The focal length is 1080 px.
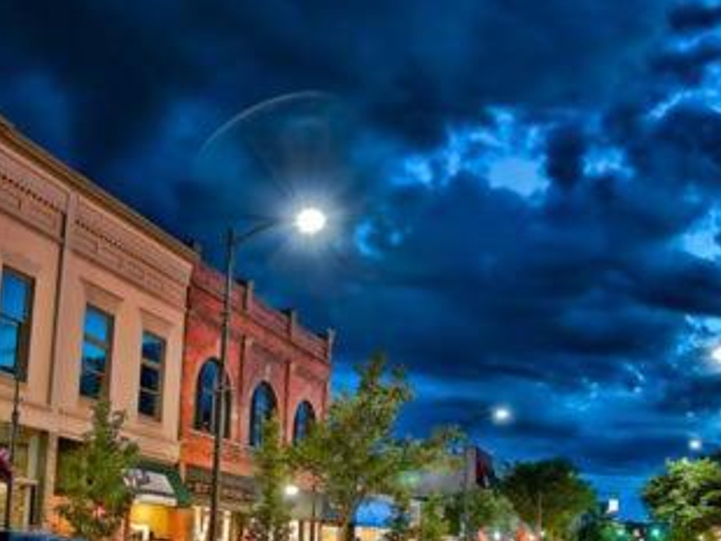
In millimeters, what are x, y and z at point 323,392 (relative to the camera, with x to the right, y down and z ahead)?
(-1625, 5322, 46550)

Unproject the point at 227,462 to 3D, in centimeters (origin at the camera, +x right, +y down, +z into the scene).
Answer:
(-460, 666, 3696)

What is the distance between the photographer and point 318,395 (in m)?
46.0

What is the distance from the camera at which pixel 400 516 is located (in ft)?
148

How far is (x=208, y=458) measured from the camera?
3564 centimetres

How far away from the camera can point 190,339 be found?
34.5 meters

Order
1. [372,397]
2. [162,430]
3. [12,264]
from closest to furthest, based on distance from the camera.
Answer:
1. [12,264]
2. [162,430]
3. [372,397]

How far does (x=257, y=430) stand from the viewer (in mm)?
40452

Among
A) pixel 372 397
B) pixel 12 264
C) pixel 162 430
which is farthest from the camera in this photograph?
pixel 372 397

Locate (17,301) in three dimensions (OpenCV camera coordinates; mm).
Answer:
(-8337, 784, 26301)

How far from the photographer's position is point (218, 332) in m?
36.4

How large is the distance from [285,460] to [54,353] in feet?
37.1

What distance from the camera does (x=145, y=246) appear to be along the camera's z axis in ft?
105

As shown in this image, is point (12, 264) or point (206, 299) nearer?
point (12, 264)

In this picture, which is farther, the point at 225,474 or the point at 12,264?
the point at 225,474

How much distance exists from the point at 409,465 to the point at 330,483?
3.07 m

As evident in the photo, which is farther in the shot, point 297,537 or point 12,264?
point 297,537

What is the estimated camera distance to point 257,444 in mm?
40104

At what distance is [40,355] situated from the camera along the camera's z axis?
87.4 feet

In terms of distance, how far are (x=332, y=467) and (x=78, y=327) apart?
13499 mm

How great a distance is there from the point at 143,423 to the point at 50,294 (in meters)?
6.05

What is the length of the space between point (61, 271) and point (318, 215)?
8301 millimetres

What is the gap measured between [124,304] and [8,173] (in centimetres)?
609
